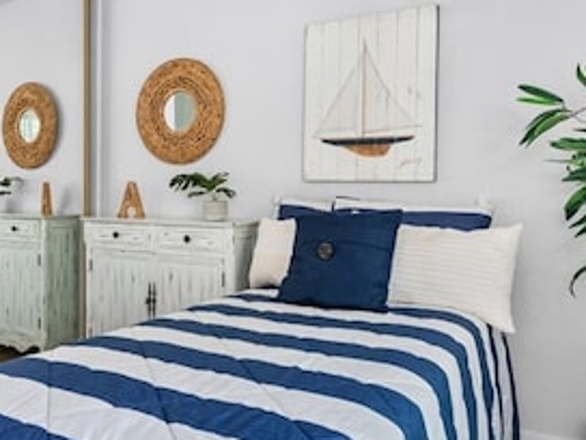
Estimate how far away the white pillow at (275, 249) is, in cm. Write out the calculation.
Edges: (276, 219), (264, 288)
True span ≈ 32.5 cm
Apparent span = √((276 − 264)² + (288 − 219)²) = 70 px
Focal length ≈ 580 px
Depth = focal length × true span / apparent span = 580 × 32.5 / 70 = 269.3 cm
